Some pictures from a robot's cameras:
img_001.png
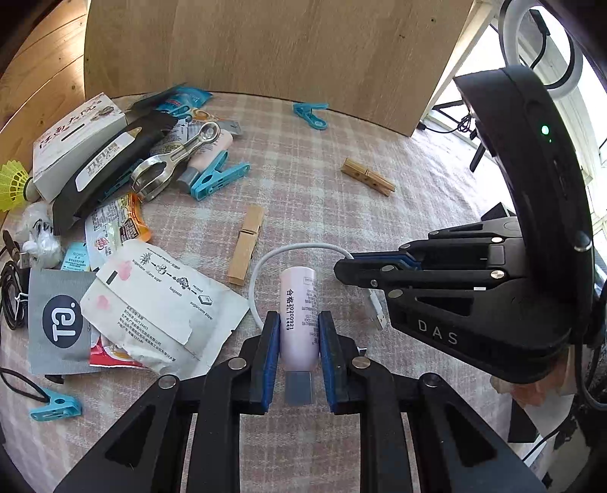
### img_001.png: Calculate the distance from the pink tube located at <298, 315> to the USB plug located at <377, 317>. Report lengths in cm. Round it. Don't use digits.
Eight centimetres

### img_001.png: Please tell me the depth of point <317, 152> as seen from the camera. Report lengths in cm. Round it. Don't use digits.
Twenty-three centimetres

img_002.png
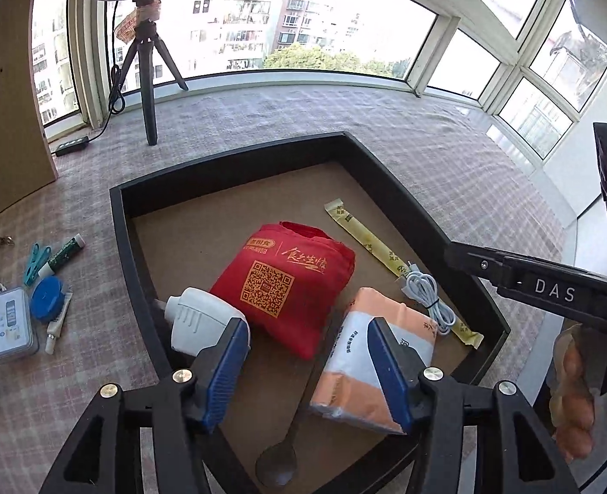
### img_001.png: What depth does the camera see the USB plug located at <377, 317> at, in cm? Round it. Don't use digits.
Sixteen centimetres

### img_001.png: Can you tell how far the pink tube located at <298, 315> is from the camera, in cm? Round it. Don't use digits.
Eleven centimetres

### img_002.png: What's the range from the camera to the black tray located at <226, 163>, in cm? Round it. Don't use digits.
Twenty-eight centimetres

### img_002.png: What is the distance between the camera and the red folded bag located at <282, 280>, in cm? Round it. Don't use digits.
Twenty-one centimetres

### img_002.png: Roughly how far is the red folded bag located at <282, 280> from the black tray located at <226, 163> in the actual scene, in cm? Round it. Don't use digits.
Sixteen centimetres

